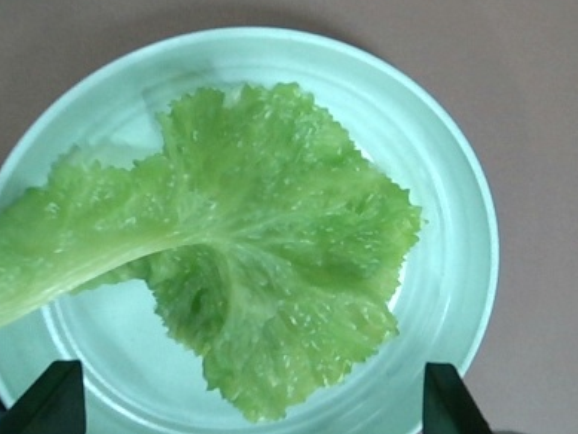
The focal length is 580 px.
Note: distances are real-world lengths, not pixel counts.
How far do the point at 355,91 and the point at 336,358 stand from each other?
10.9cm

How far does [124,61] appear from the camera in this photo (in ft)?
0.598

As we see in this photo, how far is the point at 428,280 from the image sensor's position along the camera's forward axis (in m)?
0.251

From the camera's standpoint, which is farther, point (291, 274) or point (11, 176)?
point (291, 274)

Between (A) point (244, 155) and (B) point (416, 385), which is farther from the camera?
(B) point (416, 385)

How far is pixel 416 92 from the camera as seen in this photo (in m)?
0.202

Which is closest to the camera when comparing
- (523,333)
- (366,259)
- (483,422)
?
(483,422)

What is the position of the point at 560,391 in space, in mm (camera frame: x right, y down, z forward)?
(139, 89, 299)

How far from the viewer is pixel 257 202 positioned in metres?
0.218

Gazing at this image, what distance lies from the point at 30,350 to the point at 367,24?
17.9 centimetres

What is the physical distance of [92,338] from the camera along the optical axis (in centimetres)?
23.0

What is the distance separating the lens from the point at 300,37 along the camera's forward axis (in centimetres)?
18.9

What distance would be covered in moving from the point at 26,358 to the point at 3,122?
88 millimetres

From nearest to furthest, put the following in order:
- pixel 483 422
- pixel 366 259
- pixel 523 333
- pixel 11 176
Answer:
pixel 483 422 → pixel 11 176 → pixel 366 259 → pixel 523 333

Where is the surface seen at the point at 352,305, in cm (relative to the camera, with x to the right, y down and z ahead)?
(2.6, 3.6, 23.7)

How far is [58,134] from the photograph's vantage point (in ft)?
0.637

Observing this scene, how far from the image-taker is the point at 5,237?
0.197 metres

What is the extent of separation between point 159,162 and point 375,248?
92mm

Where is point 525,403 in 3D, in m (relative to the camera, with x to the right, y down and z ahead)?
(0.120, 0.094, 0.298)

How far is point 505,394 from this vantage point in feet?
0.963

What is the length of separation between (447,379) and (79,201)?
137 mm

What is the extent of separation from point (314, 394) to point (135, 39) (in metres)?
0.165
